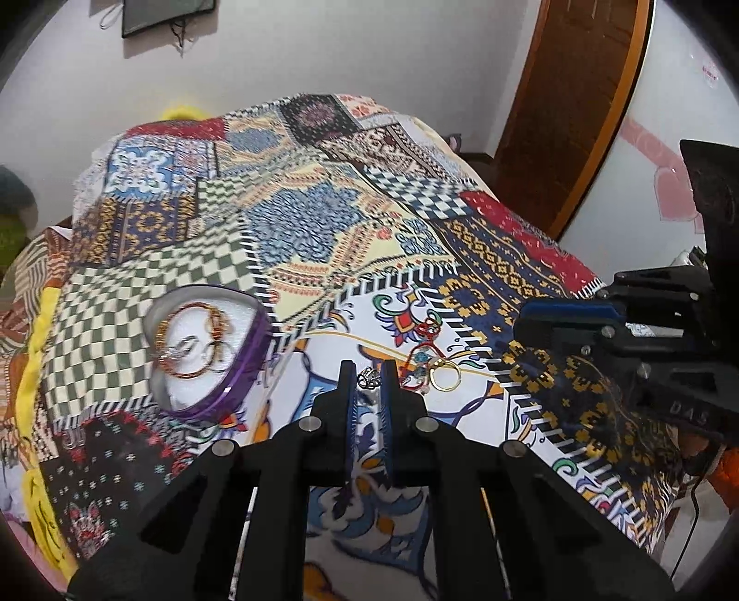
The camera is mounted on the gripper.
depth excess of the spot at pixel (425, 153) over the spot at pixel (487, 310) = 0.314 meters
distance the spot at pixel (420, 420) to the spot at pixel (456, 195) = 0.324 meters
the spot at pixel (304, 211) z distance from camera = 0.284 meters
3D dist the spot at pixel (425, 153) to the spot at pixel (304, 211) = 0.352 meters
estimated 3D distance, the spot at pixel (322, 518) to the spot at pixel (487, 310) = 0.173 meters
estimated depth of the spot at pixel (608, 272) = 0.852 meters
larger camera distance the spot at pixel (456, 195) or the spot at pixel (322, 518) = the spot at pixel (456, 195)
